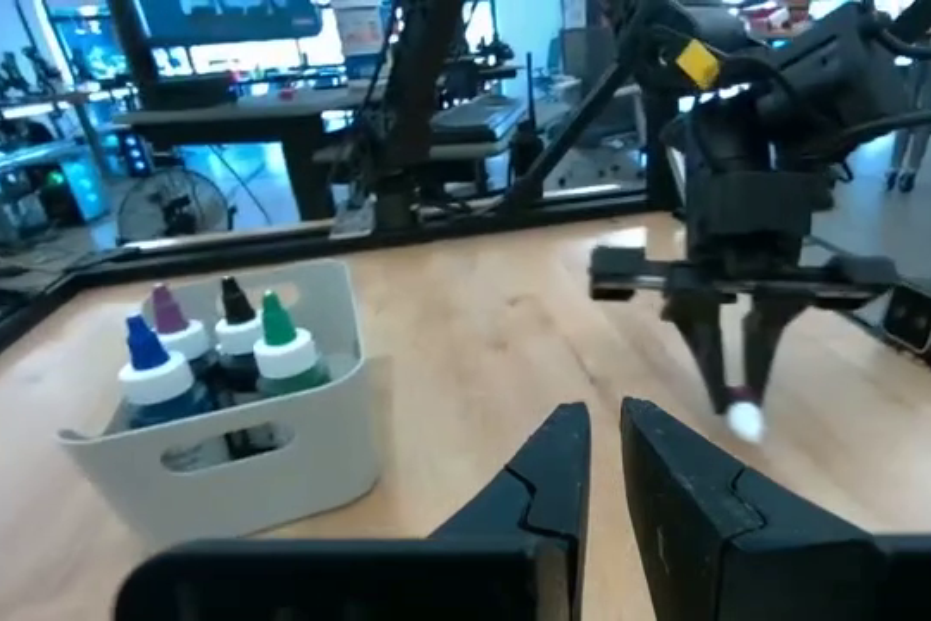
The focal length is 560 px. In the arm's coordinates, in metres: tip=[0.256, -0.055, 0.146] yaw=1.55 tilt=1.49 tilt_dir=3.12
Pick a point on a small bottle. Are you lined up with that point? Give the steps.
Small bottle: pixel (288, 359)
Where the gripper would land if lowered vertically: below the picture
Offset right in the picture ~ -0.138 m
Offset up in the picture ~ 0.140 m
Picture right, in the arm's axes = (cos(yaw), sin(yaw)) = (cos(1.55), sin(1.55)) = (0.021, 1.000)
Picture up, in the arm's axes = (-sin(yaw), cos(yaw)) = (-1.000, 0.021)
Move = offset right * picture right + offset up * picture up = -0.138 * (0.021, 1.000) + 0.140 * (-1.000, 0.021) = (-0.143, -0.135) m
New position = tip + move = (0.256, -0.055) + (-0.143, -0.135) = (0.113, -0.190) m
Distance to move = sqrt((-0.143)**2 + (-0.135)**2) = 0.197 m
Lined up (within 0.02 m)? 0.197 >= 0.02, so no
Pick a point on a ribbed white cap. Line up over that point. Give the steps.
Ribbed white cap: pixel (157, 385)
Where the gripper would land if lowered vertically: below the picture
Offset right in the picture ~ -0.193 m
Offset up in the picture ~ 0.124 m
Picture right, in the arm's axes = (cos(yaw), sin(yaw)) = (cos(1.55), sin(1.55)) = (0.021, 1.000)
Picture up, in the arm's axes = (-sin(yaw), cos(yaw)) = (-1.000, 0.021)
Move = offset right * picture right + offset up * picture up = -0.193 * (0.021, 1.000) + 0.124 * (-1.000, 0.021) = (-0.128, -0.190) m
New position = tip + move = (0.256, -0.055) + (-0.128, -0.190) = (0.128, -0.245) m
Distance to move = sqrt((-0.128)**2 + (-0.190)**2) = 0.229 m
Lined up to begin with (within 0.02 m)? 0.229 >= 0.02, so no
